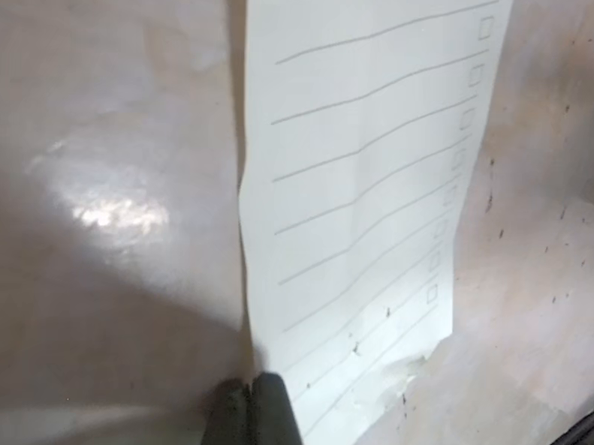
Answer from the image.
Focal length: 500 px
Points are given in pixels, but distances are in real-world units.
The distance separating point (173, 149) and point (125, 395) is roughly 3.9 cm.
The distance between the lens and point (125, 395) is 8.2 cm.
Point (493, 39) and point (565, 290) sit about 16.1 cm from each other.
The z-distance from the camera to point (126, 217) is 6.8 cm.
